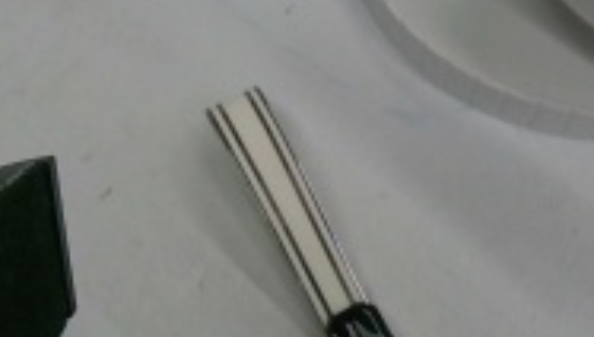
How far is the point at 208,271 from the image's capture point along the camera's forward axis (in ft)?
0.668

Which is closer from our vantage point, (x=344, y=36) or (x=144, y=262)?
(x=144, y=262)

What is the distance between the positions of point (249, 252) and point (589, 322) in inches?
3.87

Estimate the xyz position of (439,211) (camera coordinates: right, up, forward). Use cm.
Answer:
(4.3, -1.3, 20.7)

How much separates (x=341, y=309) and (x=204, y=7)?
118mm

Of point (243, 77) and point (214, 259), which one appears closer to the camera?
point (214, 259)

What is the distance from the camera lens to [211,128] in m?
0.223

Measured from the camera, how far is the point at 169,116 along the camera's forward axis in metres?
0.226

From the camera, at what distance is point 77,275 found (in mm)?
206

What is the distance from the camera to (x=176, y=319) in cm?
19.8

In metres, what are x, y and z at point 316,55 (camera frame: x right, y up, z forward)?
(0.007, 0.038, 0.232)

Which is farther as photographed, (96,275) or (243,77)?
(243,77)

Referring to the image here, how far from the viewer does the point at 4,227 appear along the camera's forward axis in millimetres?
82

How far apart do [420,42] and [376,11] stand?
23 millimetres

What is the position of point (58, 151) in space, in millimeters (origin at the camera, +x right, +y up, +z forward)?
(-76, 6, 223)

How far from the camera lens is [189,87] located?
230mm

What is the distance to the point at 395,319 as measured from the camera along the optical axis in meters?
0.194

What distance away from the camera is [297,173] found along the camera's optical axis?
0.642 feet

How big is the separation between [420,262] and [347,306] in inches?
1.05

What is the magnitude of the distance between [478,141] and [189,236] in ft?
0.308
